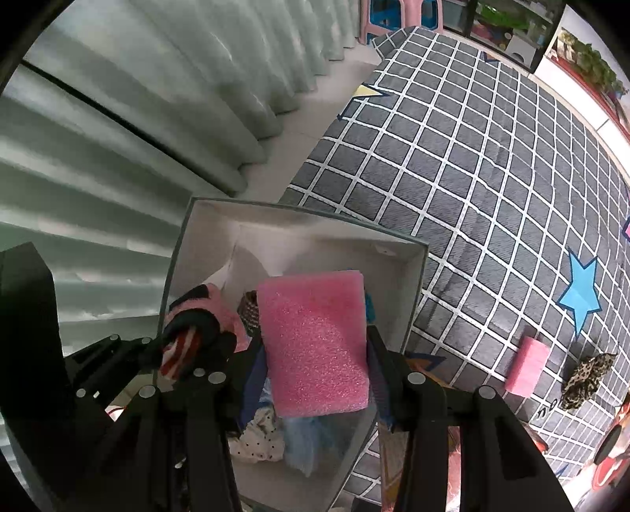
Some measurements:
> depth of the grey checked mat at (473, 158)
9.1 inches.
> Work out how far the surface at (307, 355) is from the camera's viewpoint.
4.0 inches.
> Quick one: depth of the pink foam sponge at (315, 342)?
4.0 inches.
> Which object, the rolled sock at (193, 335) or the white storage box at (176, 267), has more distance to the camera?
The white storage box.
> Between the surface at (312, 374) and the surface at (239, 364), how far is it?
1.4 inches.
